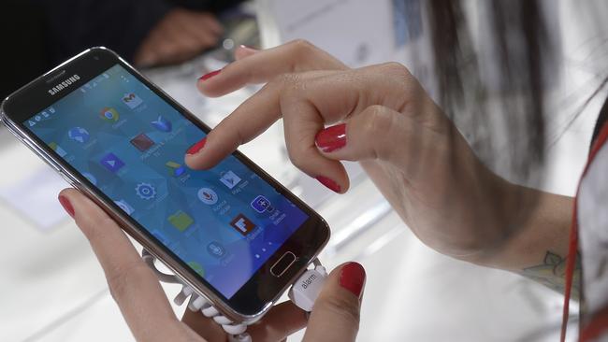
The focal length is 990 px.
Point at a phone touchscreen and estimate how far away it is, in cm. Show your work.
Pixel: (161, 179)
Edge pixels: (63, 98), (267, 255)
Span in the image = √((267 - 63)² + (255 - 98)²) = 257 px
Physical span ≈ 11.1 cm
Depth = focal length × physical span / span in the image = 990 × 11.1 / 257 = 42.8 cm
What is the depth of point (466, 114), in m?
0.316
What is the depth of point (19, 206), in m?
0.540
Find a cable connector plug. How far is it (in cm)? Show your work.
Pixel: (308, 287)
Edge pixels: (297, 306), (321, 265)
Span in the image = √((321 - 297)² + (306 - 265)²) = 48 px
Physical span ≈ 2.0 cm
Depth = focal length × physical span / span in the image = 990 × 2.0 / 48 = 41.2 cm
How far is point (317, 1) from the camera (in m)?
0.490
